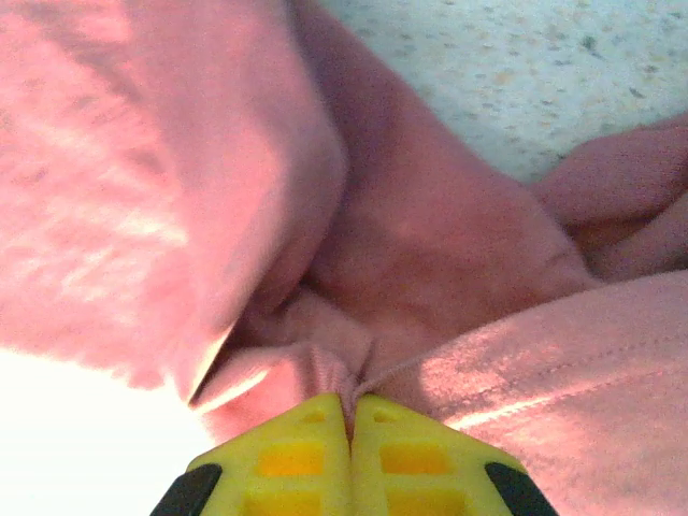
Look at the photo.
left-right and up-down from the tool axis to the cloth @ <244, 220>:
Left: 36 millimetres / up: 22 millimetres.
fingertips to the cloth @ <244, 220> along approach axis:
64 millimetres.
